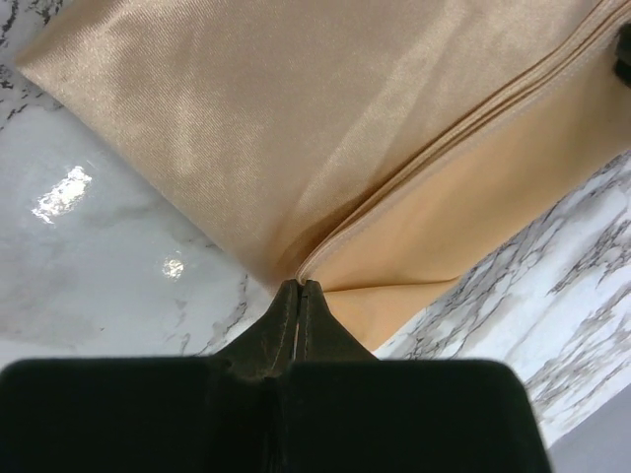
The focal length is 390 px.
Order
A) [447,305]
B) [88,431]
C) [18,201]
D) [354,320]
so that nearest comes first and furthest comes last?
[88,431] < [18,201] < [354,320] < [447,305]

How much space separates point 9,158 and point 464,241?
0.605ft

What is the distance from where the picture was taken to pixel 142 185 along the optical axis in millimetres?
127

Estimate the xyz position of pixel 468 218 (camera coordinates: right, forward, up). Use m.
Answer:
(0.073, 0.188, 0.010)

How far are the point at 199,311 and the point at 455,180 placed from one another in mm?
126

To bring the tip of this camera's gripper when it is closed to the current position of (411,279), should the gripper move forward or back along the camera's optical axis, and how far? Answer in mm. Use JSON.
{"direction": "forward", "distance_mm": 44}

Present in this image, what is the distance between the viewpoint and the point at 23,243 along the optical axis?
122 mm

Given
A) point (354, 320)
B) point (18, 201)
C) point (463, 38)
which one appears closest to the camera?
point (18, 201)

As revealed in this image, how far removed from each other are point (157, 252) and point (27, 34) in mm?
74

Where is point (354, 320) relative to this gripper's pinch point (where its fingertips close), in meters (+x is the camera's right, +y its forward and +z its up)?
(0.023, 0.037, -0.020)

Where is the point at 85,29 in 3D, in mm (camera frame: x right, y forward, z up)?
(-60, 98, 54)

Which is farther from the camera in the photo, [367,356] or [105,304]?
[105,304]

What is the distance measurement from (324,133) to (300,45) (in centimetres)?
3.1

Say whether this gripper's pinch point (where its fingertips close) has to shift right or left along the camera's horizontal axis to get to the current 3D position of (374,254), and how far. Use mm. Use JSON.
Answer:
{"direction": "right", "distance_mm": 31}

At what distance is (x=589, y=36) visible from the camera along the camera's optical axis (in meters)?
0.16

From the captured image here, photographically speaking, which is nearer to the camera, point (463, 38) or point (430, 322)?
point (463, 38)

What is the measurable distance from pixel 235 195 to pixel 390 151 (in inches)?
2.54

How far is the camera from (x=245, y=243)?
152 millimetres

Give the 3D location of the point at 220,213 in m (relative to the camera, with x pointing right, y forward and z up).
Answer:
(-0.036, 0.141, 0.009)

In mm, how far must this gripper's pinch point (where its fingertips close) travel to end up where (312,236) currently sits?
24

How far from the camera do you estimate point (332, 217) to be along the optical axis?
0.529ft

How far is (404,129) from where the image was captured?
15.3 centimetres

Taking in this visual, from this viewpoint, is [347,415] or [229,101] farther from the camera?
[229,101]

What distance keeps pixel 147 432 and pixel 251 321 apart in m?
0.15

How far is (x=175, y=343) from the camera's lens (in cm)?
16.6

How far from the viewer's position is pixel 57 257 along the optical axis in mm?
129

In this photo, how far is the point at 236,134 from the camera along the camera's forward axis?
13.0 cm
